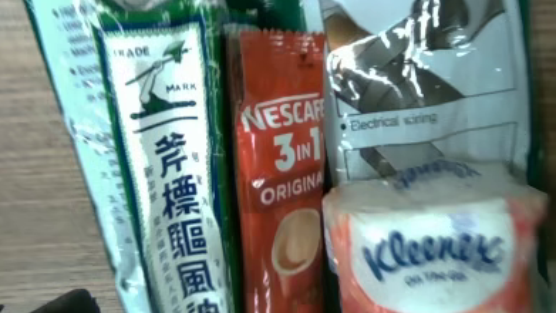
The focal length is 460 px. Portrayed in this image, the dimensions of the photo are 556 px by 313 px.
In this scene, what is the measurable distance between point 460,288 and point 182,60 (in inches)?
3.14

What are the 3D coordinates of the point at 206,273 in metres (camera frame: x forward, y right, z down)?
(0.116, -0.017, 0.028)

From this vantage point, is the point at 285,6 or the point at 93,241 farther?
the point at 93,241

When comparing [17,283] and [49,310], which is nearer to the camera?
[49,310]

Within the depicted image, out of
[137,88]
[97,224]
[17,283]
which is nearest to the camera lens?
[137,88]

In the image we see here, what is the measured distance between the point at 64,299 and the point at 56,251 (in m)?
0.08

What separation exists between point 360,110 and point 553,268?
0.289ft

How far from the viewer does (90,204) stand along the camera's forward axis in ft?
0.51

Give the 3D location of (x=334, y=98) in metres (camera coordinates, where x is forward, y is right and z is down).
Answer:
(0.125, 0.016, -0.016)

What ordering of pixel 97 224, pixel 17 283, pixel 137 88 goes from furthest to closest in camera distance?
pixel 17 283 → pixel 97 224 → pixel 137 88

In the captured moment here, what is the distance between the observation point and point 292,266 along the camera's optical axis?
0.386 ft

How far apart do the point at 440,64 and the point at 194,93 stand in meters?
0.07

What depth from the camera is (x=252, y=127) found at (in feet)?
0.35

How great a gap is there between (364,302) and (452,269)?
2.2 centimetres

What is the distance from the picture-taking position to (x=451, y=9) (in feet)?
0.39

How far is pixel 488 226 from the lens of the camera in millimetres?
98

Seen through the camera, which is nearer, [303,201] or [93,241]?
[303,201]

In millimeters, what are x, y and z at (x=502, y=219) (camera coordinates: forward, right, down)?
(97, 50, 14)

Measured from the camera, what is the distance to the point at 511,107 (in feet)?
0.40

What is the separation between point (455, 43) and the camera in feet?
0.39

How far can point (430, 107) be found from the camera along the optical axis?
123 mm

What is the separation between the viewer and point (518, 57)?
0.12 m
